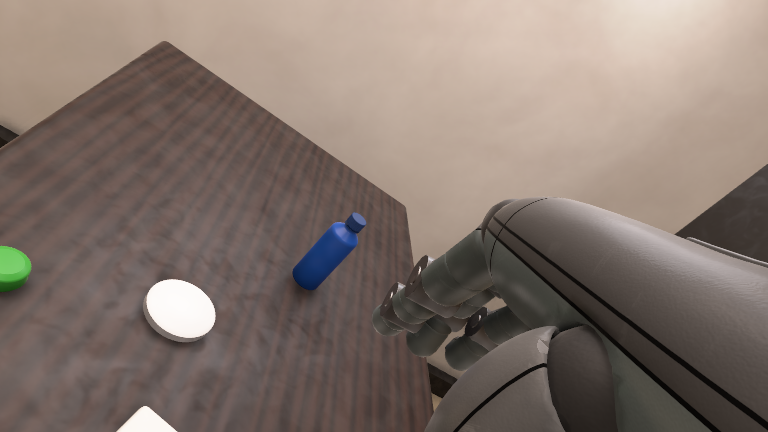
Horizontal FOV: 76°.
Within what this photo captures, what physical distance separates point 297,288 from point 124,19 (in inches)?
41.21

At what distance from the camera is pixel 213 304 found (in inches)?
22.12

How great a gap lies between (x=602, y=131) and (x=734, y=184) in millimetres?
527

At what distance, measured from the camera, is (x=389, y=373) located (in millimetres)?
684

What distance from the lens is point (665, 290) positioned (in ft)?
0.249

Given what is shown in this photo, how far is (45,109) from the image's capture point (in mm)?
1427

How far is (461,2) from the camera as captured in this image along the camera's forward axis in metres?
1.310

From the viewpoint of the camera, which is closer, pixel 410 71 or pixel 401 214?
pixel 401 214

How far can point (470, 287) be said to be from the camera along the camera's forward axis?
166 millimetres

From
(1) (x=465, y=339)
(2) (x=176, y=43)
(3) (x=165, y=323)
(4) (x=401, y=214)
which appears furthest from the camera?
(2) (x=176, y=43)

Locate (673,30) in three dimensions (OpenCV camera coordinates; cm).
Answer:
(80.2, -51.4, 136.6)

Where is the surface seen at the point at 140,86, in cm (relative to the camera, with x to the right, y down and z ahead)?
(-38.3, -20.4, 77.6)

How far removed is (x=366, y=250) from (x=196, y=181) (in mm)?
320

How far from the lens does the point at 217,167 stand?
2.492 ft

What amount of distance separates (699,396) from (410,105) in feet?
4.719

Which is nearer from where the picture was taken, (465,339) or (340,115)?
(465,339)

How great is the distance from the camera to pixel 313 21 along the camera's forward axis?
4.342 feet

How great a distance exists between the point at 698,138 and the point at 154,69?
1.545 meters

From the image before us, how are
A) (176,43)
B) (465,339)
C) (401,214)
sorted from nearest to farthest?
(465,339), (401,214), (176,43)

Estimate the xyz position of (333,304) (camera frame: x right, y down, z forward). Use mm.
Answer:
(-73, 128, 710)

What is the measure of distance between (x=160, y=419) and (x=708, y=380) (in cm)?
45.1

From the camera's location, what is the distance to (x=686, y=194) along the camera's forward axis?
165.2 centimetres

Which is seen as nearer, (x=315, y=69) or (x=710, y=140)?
(x=315, y=69)
